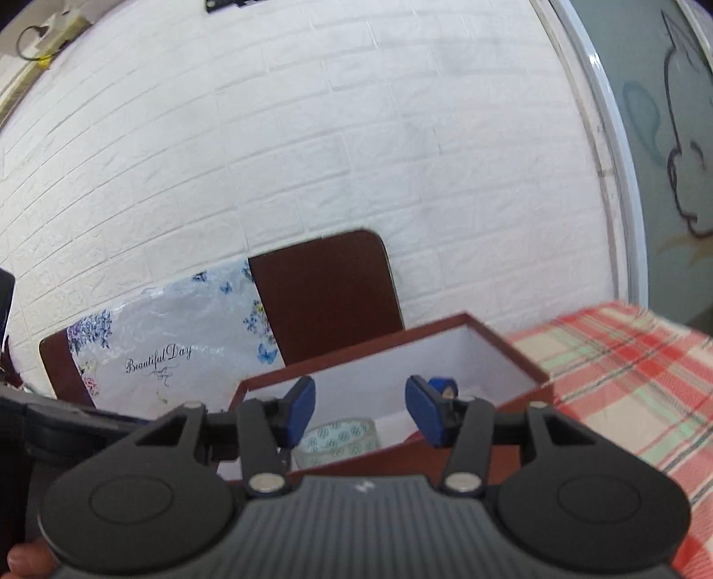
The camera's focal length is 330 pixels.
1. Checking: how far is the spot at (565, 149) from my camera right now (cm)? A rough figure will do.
Approximately 51 cm.
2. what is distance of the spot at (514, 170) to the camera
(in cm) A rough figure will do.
Roughly 51 cm.
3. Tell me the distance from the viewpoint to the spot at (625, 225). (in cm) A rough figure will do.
52 cm or so.
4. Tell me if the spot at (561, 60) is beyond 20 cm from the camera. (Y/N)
Y
